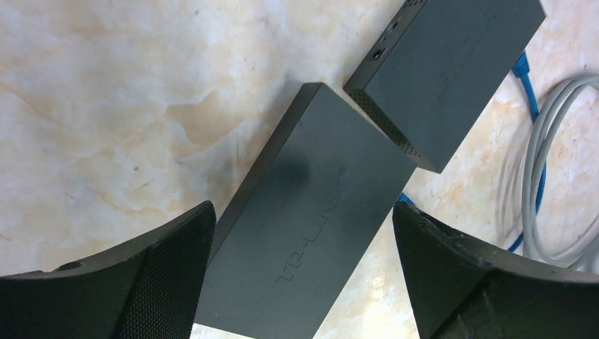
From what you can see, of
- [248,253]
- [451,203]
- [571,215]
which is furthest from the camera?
[571,215]

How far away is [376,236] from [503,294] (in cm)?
19.2

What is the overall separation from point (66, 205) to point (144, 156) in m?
0.04

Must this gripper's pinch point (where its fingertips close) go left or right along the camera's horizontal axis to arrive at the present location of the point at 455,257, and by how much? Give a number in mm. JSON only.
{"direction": "right", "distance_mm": 44}

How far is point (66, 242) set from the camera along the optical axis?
16.1 cm

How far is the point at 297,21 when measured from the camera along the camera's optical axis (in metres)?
0.19

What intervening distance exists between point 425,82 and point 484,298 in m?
0.17

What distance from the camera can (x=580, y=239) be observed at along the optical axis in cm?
42.5

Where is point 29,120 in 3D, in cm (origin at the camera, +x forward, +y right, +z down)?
(14.3, -13.0, -2.3)

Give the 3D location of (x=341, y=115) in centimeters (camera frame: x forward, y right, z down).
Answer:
(18.6, 2.3, -3.3)

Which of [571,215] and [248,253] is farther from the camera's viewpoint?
[571,215]

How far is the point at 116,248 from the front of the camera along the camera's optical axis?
88mm

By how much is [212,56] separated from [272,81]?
3.7 centimetres

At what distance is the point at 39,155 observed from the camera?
0.485 feet

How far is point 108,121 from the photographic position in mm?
156

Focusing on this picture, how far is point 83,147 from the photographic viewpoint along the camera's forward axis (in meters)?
0.15

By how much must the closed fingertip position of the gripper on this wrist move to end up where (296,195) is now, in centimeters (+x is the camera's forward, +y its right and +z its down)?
(3.7, -0.5, -0.4)

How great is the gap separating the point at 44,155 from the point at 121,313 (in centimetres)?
12.1

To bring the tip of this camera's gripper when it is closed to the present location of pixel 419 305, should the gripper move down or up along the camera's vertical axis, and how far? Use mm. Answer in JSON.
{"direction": "down", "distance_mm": 32}

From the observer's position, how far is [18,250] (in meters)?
0.15

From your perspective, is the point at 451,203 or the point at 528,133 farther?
the point at 528,133

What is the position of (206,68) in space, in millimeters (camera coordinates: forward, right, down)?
(171, -55, -57)

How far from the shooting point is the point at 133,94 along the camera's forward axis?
159 millimetres

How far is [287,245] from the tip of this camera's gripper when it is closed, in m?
0.05

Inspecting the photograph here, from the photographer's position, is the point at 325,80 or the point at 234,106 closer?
the point at 234,106

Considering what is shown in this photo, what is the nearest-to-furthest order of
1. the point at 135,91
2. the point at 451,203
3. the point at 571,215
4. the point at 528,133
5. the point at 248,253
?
the point at 135,91 → the point at 248,253 → the point at 451,203 → the point at 528,133 → the point at 571,215
